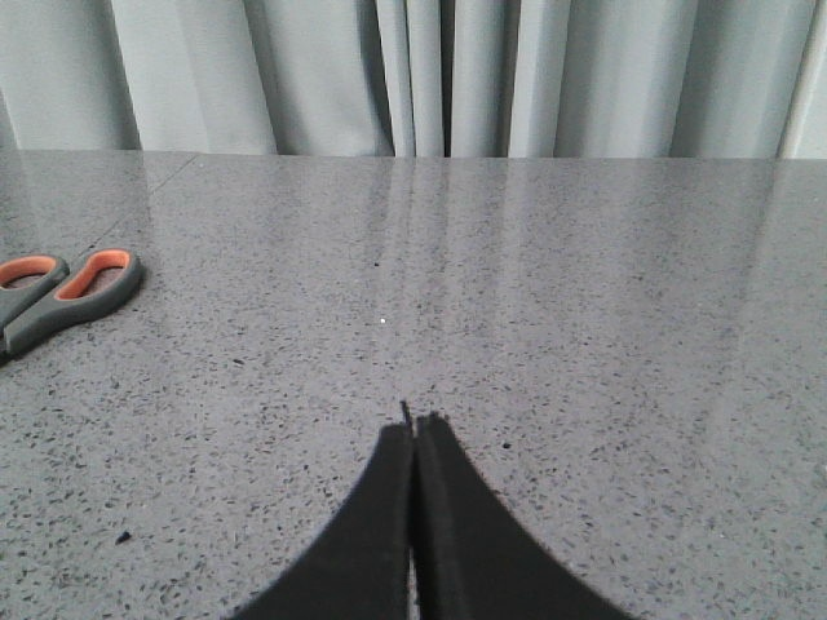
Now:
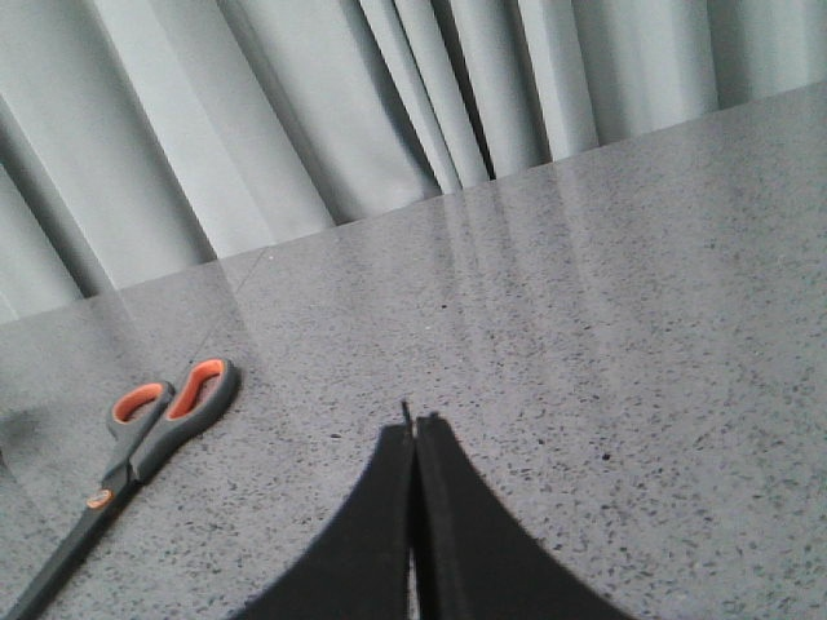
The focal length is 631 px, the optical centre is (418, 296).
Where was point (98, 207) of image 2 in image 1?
[24, 54]
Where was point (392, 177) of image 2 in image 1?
[349, 123]
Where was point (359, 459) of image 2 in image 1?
[260, 389]
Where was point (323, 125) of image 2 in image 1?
[294, 47]
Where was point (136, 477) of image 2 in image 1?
[6, 349]
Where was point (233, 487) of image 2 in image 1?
[115, 385]
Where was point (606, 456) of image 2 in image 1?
[506, 445]
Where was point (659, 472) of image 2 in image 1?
[553, 471]
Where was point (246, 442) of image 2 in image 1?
[138, 343]
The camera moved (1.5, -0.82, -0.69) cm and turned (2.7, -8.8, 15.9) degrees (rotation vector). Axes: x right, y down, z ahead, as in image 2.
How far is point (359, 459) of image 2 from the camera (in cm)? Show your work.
In image 1: (260, 389)
Lens distortion: small
Without the rotation = (260, 389) rotated by (-2.7, 8.8, -15.9) degrees = (393, 443)
Parallax in x = 393 − 359 = 34 px
Pixels from centre = 393 − 418 = -25 px
Depth = (focal length × move right − pixels from centre × move ahead) ÷ parallax = (631 × 1.5 − (-25) × (-0.69)) ÷ 34 = (946.5 − 17.25) ÷ 34 = 929.25 ÷ 34 = 27.3 cm
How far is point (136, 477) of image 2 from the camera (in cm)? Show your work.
In image 1: (6, 349)
Lens distortion: small
Without the rotation = (6, 349) rotated by (-2.7, 8.8, -15.9) degrees = (160, 464)
Parallax in x = 160 − 136 = 24 px
Pixels from centre = 160 − 418 = -258 px
Depth = (focal length × move right − pixels from centre × move ahead) ÷ parallax = (631 × 1.5 − (-258) × (-0.69)) ÷ 24 = (946.5 − 178.02) ÷ 24 = 768.48 ÷ 24 = 32.0 cm
